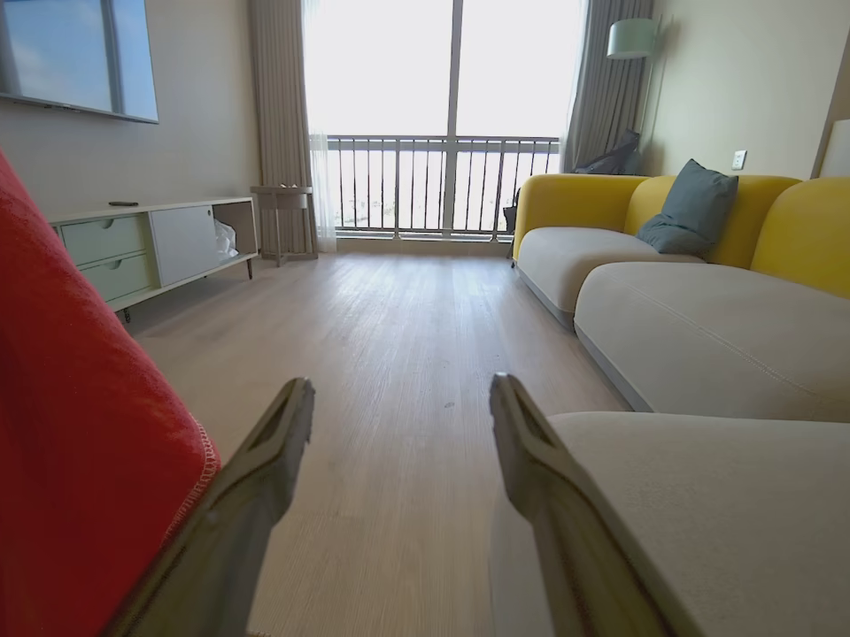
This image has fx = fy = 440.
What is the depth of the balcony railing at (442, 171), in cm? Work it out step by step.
True size: about 80.0 cm
Opposite edges: (442, 234), (443, 137)
Apparent size = sqrt((443 - 442)^2 + (234 - 137)^2) = 97 px
Distance = focal length * true size / apparent size = 440 * 80.0 / 97 = 362.9 cm
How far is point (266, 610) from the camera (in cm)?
64.3
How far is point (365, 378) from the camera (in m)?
1.416
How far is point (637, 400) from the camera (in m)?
1.133
